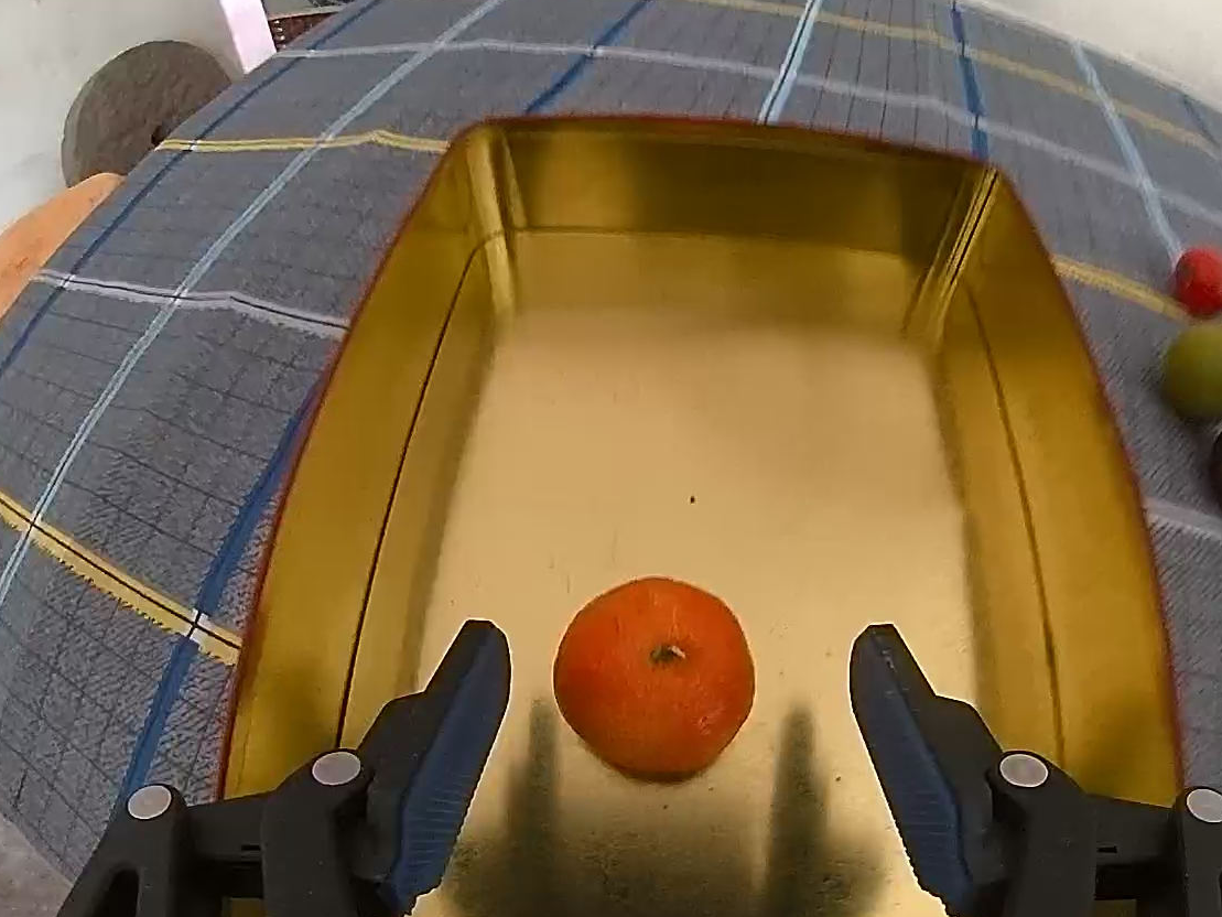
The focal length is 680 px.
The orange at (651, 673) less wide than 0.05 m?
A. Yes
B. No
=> A. Yes
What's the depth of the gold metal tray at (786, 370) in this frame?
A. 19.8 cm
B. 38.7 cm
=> A. 19.8 cm
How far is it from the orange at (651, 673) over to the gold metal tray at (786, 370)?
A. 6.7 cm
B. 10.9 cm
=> B. 10.9 cm
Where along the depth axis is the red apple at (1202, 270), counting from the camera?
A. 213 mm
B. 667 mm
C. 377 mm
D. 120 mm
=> A. 213 mm
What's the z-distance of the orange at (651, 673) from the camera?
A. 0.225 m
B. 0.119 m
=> B. 0.119 m
